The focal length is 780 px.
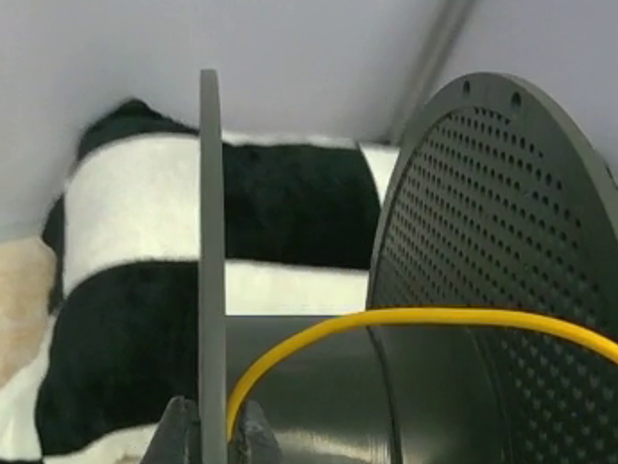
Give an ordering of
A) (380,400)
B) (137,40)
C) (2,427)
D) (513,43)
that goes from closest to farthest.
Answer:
(380,400)
(2,427)
(137,40)
(513,43)

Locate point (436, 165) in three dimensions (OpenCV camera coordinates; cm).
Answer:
(3.2, -1.7, 20.9)

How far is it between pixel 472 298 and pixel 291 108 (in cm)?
82.9

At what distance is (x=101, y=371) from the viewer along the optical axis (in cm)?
60.0

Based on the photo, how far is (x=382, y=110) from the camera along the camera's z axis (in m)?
1.111

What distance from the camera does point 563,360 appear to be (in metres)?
0.146

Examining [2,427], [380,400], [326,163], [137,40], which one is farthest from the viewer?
[137,40]

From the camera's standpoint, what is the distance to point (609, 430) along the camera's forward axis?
0.131 meters

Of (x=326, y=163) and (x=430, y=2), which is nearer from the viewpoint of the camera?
(x=326, y=163)

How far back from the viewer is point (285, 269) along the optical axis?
2.095 ft

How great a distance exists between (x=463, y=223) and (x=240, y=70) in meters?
0.734

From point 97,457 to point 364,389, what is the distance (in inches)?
19.82

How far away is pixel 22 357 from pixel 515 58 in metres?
0.656

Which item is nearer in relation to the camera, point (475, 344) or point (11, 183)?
point (475, 344)

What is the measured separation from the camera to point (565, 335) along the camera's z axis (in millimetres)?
140

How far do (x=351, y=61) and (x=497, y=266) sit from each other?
84.9 centimetres

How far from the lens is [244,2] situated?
2.721 feet

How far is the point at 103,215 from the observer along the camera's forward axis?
0.667 m

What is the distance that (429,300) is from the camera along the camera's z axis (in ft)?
0.684

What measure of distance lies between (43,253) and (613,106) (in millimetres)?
627

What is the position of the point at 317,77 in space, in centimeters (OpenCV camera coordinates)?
(0.7, -18.8, 98.3)

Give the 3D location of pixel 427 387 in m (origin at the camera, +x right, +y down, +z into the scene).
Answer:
(0.027, 0.036, 0.180)

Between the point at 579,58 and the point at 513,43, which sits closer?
the point at 579,58
